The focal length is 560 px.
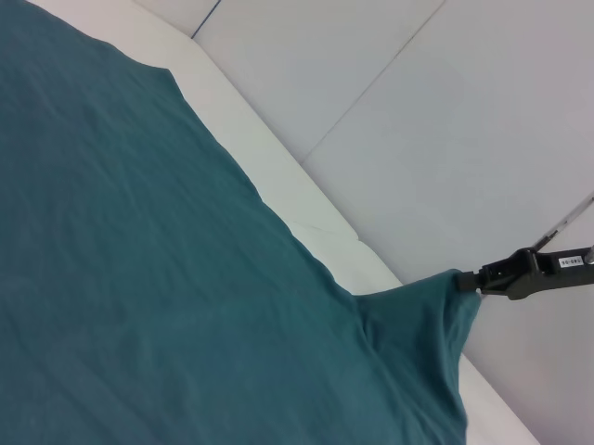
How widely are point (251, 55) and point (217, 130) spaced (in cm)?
34.8

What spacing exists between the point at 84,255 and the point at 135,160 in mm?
177

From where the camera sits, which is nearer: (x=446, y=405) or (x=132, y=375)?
(x=132, y=375)

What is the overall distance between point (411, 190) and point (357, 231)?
0.110 m

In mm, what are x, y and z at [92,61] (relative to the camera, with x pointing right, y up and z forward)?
(-215, 179, 618)

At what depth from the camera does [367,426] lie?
440mm

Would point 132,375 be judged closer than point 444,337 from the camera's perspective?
Yes

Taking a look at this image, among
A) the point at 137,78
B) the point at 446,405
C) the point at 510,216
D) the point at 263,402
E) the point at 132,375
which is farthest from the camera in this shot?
the point at 510,216

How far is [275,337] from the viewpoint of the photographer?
445mm

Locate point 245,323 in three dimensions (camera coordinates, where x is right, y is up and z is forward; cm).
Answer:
(-3.4, -7.4, 42.9)

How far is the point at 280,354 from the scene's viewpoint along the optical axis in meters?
0.431

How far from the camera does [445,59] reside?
88.8 centimetres

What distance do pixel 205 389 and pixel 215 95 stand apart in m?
0.671

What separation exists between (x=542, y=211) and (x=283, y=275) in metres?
0.451

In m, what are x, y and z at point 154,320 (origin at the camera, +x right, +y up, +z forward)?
(-0.085, -0.059, 0.353)

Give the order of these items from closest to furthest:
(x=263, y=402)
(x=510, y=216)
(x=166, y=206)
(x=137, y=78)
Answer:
(x=263, y=402), (x=166, y=206), (x=137, y=78), (x=510, y=216)

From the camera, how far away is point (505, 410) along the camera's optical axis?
0.757m

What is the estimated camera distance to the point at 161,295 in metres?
0.378

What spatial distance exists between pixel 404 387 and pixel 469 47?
0.566 metres

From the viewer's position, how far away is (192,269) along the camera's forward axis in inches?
17.10

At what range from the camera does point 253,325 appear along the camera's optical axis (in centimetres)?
43.5

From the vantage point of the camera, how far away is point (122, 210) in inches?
16.81

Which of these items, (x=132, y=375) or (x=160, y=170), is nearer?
(x=132, y=375)
